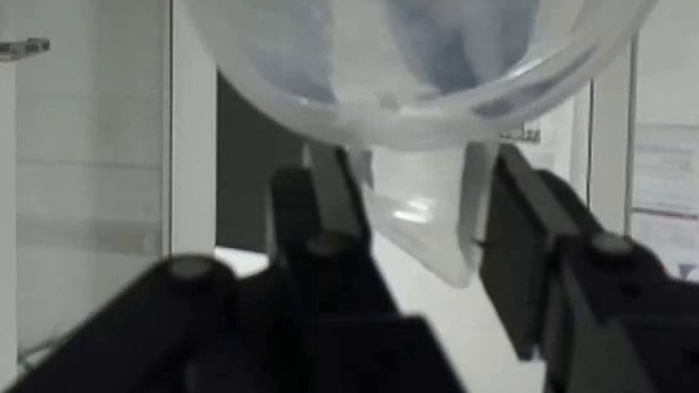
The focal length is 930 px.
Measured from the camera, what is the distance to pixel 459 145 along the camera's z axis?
0.181 meters

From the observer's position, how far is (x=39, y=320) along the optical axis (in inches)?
128.20

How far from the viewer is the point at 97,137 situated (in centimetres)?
331.1

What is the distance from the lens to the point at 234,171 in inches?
147.66

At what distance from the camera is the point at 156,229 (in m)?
3.749

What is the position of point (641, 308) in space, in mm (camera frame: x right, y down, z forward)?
(35, 13, 119)

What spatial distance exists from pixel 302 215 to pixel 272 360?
27 millimetres

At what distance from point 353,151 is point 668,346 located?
0.084 m

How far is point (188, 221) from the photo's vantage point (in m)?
3.719

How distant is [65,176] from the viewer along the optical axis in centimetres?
321.0

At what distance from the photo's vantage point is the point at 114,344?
10.6cm

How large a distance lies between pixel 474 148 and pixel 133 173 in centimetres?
347.0

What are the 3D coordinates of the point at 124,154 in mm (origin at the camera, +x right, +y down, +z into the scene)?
(-858, -156, 3466)

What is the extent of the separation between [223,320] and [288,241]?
0.085ft

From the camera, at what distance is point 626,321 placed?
0.111 m

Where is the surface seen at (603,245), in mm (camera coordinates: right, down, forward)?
(35, 6, 135)

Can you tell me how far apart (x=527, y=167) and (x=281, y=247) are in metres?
0.044

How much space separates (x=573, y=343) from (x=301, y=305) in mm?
33
